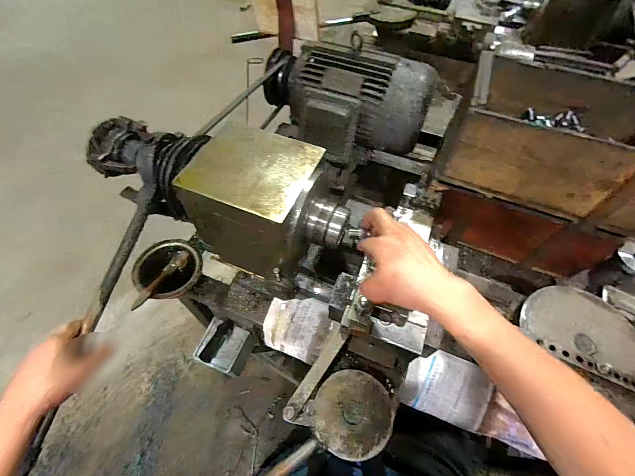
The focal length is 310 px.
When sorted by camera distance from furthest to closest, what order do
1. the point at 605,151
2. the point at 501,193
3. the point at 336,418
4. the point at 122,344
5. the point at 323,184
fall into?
1. the point at 122,344
2. the point at 323,184
3. the point at 501,193
4. the point at 605,151
5. the point at 336,418

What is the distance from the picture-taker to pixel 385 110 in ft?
2.069

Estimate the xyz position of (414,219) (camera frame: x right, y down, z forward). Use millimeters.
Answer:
(183, -34, 577)

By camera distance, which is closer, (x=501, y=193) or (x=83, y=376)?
(x=501, y=193)

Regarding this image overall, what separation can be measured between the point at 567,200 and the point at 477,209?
159 millimetres

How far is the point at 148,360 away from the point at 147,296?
0.841 meters

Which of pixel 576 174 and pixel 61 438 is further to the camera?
pixel 61 438

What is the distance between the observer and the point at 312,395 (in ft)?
1.306

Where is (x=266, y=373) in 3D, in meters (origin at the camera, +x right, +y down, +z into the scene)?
(-0.206, 0.543, 1.226)

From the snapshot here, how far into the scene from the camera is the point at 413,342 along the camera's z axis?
1.333ft

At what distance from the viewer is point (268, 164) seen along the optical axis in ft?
1.475

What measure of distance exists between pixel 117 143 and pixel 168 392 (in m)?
1.009

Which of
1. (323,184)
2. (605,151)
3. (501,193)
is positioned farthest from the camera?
(323,184)

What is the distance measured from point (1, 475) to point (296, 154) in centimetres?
46.8

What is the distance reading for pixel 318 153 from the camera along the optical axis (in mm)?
465

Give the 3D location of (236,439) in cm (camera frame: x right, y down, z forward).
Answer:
(-30.0, 74.1, 112.8)

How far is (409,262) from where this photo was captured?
31.3 cm

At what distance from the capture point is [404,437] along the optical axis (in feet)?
1.798

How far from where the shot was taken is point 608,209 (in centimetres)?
50.6

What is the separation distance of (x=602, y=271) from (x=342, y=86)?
2.217ft

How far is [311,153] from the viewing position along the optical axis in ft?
1.524

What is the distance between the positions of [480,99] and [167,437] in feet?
4.471
